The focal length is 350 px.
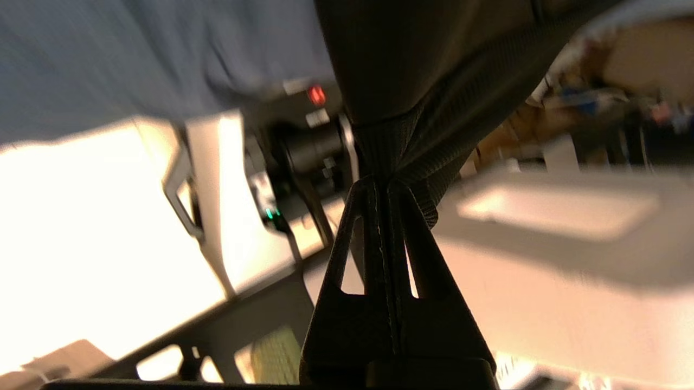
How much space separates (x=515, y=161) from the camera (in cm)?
40.8

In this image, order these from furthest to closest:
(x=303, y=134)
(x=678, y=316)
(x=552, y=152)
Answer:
(x=303, y=134) → (x=552, y=152) → (x=678, y=316)

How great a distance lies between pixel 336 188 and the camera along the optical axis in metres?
0.767

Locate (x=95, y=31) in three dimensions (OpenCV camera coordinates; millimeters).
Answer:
(-114, -76, 158)

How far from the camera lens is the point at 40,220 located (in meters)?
0.715

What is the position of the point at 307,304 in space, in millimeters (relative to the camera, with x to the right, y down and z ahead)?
(-36, 97, 323)

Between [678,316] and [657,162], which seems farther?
[657,162]

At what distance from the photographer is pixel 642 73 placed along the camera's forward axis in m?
1.077

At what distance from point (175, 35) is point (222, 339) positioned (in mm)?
240

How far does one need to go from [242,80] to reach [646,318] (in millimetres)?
259

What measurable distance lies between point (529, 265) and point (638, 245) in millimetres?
55

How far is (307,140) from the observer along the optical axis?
26.76 inches

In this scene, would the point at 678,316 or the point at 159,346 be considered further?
the point at 159,346

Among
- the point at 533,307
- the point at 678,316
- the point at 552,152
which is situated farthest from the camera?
the point at 552,152

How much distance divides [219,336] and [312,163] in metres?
0.452

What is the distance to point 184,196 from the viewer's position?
2.171 feet

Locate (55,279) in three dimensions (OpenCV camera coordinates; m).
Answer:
(-0.684, 0.190, 0.817)

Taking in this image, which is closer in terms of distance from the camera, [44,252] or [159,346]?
[159,346]

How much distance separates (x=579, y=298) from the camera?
19.2cm

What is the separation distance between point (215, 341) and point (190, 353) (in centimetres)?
2.2

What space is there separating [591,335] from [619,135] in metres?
0.377

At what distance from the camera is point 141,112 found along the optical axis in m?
0.216

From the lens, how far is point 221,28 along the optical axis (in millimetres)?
191
